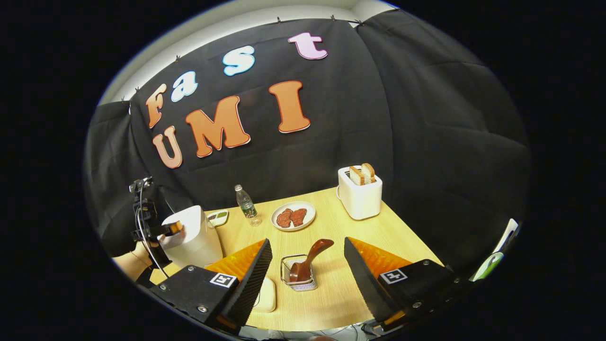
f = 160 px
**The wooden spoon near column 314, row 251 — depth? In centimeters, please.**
Around 28 centimeters.

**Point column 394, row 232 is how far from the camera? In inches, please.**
Around 16 inches.

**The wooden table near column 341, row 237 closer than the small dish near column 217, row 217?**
Yes.

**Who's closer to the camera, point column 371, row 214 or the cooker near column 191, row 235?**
The cooker near column 191, row 235.

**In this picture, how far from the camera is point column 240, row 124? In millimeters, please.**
Around 699 millimeters.

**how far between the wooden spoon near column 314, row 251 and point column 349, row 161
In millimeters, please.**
Around 648 millimeters.

